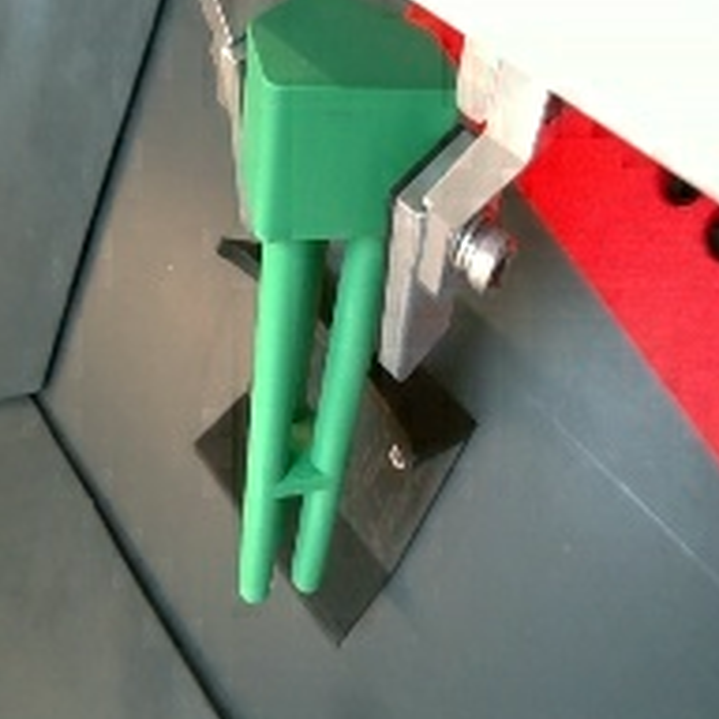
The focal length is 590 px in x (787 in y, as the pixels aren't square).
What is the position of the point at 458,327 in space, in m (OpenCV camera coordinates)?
(0.048, -0.012, 0.294)

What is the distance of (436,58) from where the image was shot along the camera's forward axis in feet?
0.402

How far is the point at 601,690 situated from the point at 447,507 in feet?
0.298

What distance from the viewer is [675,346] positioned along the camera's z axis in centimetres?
20.5

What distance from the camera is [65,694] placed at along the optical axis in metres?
0.374

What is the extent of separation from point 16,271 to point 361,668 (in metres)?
0.331

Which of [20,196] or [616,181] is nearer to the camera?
[616,181]

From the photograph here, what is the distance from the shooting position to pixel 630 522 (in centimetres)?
26.1

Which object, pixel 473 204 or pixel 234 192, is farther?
pixel 234 192

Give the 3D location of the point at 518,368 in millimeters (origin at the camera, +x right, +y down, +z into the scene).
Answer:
(74, 3, 281)

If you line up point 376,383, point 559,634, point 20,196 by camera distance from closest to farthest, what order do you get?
1. point 376,383
2. point 559,634
3. point 20,196

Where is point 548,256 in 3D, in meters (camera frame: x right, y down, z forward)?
(0.085, -0.035, 0.272)

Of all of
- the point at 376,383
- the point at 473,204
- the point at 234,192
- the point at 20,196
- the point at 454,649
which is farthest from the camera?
the point at 20,196

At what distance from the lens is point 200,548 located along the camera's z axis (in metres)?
0.387

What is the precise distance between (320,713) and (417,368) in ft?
0.564

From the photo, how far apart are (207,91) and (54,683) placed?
314 mm

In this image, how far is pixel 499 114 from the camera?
10.0cm

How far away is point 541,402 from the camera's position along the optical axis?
0.908ft

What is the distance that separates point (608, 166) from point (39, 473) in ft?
1.400

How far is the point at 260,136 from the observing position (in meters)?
0.111

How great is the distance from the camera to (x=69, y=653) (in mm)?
385

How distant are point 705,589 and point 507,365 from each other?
0.346 feet

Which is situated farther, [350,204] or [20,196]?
[20,196]
